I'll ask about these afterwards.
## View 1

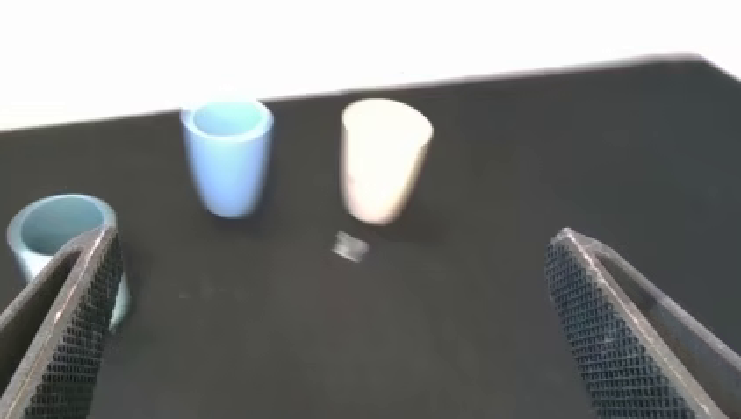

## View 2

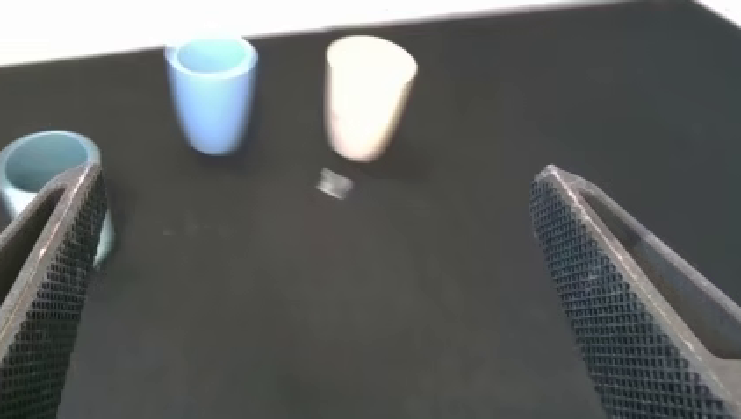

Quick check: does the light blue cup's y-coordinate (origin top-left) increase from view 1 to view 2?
No.
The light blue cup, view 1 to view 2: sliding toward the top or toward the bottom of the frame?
Toward the top.
